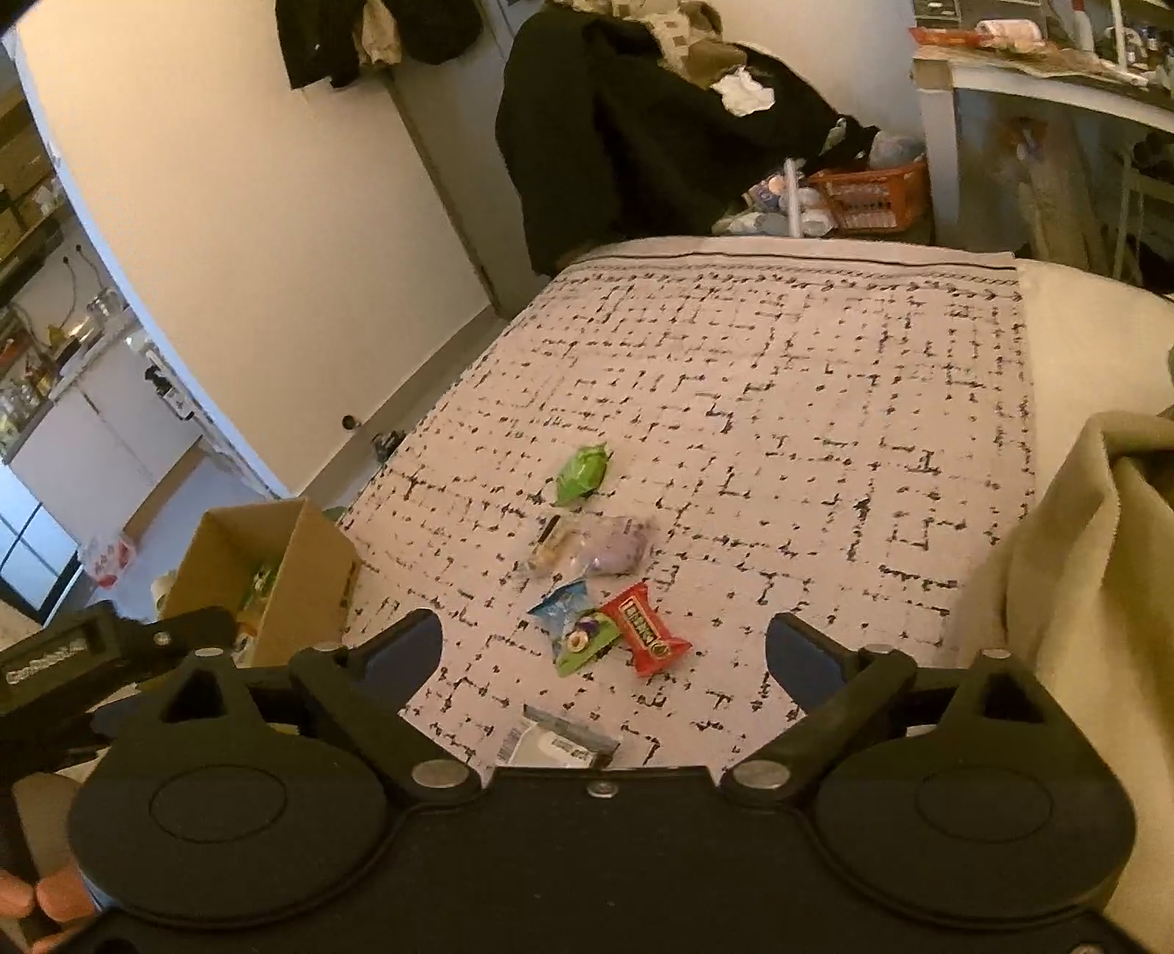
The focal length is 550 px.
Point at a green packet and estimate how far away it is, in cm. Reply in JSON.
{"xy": [583, 474], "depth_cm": 41.1}
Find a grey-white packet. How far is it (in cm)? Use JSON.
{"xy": [565, 742], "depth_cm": 26.7}
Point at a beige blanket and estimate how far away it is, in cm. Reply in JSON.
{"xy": [1063, 588], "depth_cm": 14.6}
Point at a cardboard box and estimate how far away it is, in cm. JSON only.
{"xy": [308, 558], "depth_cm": 38.8}
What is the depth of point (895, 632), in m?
0.252
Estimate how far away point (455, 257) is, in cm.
156.7
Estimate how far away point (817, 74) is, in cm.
69.3
